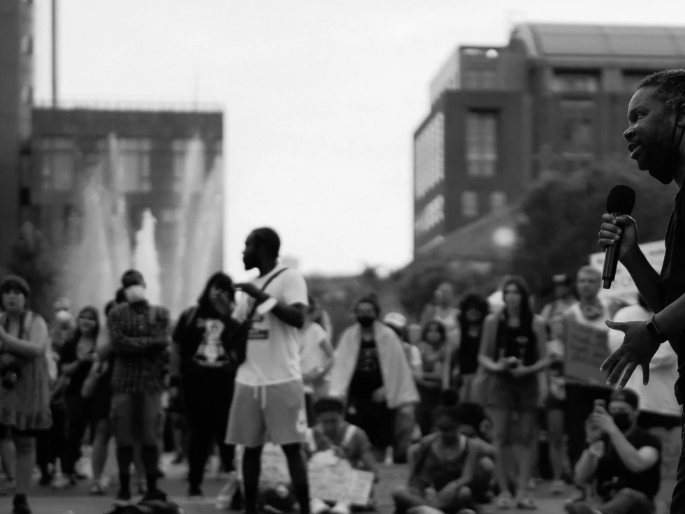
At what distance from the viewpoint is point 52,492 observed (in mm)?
17498

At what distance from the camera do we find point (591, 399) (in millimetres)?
16174

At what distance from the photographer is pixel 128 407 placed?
15.2 meters

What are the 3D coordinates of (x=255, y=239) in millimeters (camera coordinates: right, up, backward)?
(-557, 113, -12140)

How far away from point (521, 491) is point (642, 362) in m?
10.7

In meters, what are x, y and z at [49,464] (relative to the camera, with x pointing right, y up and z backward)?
(-2.86, -2.04, -18.58)

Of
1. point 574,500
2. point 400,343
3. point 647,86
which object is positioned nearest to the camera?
point 647,86

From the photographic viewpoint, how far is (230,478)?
1605cm

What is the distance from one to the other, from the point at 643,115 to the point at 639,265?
0.47 meters

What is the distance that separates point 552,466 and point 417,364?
10.7ft

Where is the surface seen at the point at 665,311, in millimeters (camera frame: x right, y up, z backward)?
(912, -154, -5264)

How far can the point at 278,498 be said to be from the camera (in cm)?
1482

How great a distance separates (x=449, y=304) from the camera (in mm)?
22776

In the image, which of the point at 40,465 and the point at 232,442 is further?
the point at 40,465

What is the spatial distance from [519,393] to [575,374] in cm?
51

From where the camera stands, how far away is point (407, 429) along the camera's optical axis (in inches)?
696

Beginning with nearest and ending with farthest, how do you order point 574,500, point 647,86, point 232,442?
point 647,86 → point 232,442 → point 574,500

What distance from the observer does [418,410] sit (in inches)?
822

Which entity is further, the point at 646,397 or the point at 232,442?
the point at 646,397

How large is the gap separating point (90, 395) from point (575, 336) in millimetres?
4421

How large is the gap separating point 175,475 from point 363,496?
18.8 ft

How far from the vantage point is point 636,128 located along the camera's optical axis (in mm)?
5601

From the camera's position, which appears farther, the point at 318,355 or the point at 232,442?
the point at 318,355
